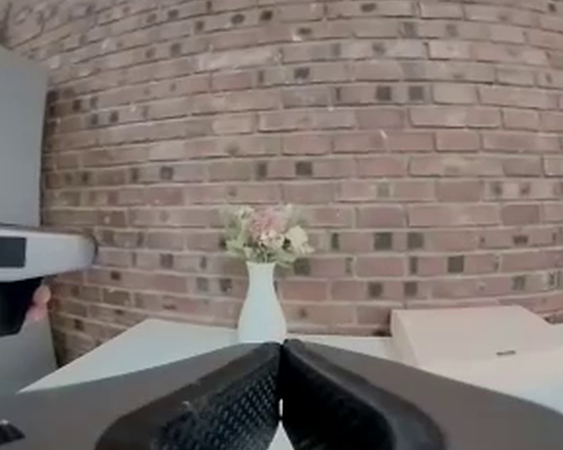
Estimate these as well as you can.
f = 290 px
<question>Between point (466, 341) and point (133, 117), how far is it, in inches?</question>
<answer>38.9 inches</answer>
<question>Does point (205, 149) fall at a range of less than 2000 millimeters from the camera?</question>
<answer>Yes</answer>
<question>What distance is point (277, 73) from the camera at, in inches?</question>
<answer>27.3 inches</answer>
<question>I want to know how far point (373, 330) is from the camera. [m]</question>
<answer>0.709 meters</answer>
